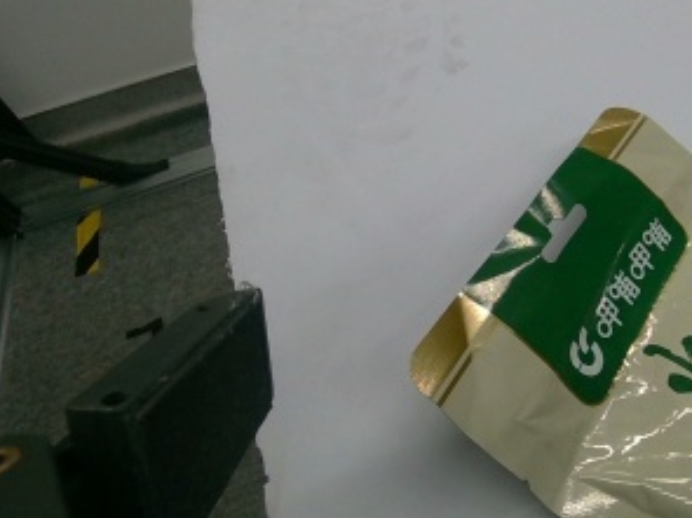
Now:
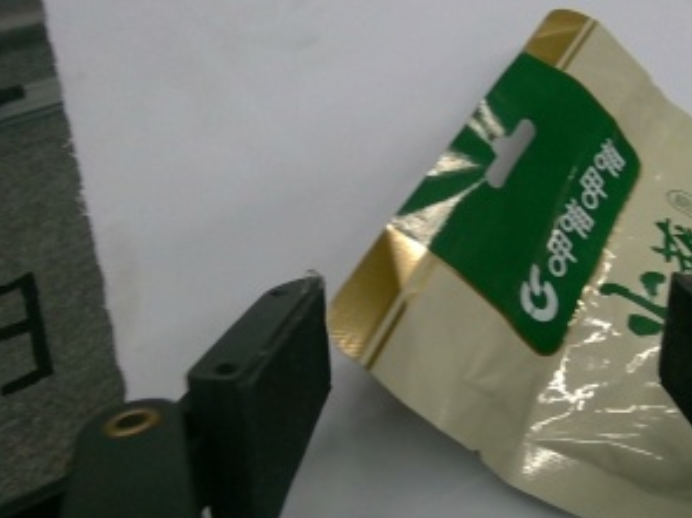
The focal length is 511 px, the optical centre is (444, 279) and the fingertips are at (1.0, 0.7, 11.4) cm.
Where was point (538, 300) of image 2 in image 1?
[585, 357]
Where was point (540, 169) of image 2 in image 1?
[591, 246]
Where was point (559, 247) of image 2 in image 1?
[606, 312]
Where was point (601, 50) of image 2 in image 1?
[651, 141]
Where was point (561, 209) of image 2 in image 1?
[610, 280]
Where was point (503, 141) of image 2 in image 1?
[557, 223]
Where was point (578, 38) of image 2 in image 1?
[629, 132]
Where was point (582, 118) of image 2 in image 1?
[631, 201]
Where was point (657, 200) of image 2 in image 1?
out of view
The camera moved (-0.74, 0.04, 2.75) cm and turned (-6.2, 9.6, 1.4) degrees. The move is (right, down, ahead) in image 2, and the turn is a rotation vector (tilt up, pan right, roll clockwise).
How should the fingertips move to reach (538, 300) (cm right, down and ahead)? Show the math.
Match in image 1: (585, 357)
Lens distortion: small
With the camera's turn undone = (585, 357) rotated by (6.2, -9.6, -1.4) degrees = (496, 297)
Disparity in x = 496 - 538 = -42 px
Pixels from centre = 496 - 444 = 52 px
Depth = (focal length * move right - pixels from centre * move ahead) / disparity = (511 * (-0.74) - 52 * 2.75) / (-42) = (-378.14 - 143) / (-42) = -521.14 / (-42) = 12.4 cm
Right of the camera = (x - centre x) * depth / focal length = (538 - 444) * 12.4 / 511 = 2.3 cm
Down from the camera = (y - centre y) * depth / focal length = (300 - 279) * 12.4 / 511 = 0.5 cm
Offset = (right, down, depth) - fingertips = (2.3, 0.5, 12.4) - (1.0, 0.7, 11.4) = (1.3, -0.2, 1.0) cm
Would the fingertips close on that exact spot? maybe
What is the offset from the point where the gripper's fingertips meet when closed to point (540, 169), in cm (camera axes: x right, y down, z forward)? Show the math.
Match in image 1: (591, 246)
Lens distortion: small
With the camera's turn undone = (591, 246) rotated by (6.2, -9.6, -1.4) degrees = (501, 189)
Disparity in x = 501 - 540 = -39 px
Pixels from centre = 501 - 444 = 57 px
Depth = (focal length * move right - pixels from centre * move ahead) / disparity = (511 * (-0.74) - 57 * 2.75) / (-39) = (-378.14 - 156.75) / (-39) = -534.89 / (-39) = 13.7 cm
Right of the camera = (x - centre x) * depth / focal length = (540 - 444) * 13.7 / 511 = 2.6 cm
Down from the camera = (y - centre y) * depth / focal length = (169 - 279) * 13.7 / 511 = -2.9 cm
Offset = (right, down, depth) - fingertips = (2.6, -2.9, 13.7) - (1.0, 0.7, 11.4) = (1.6, -3.6, 2.3) cm
Would the fingertips close on that exact spot? no
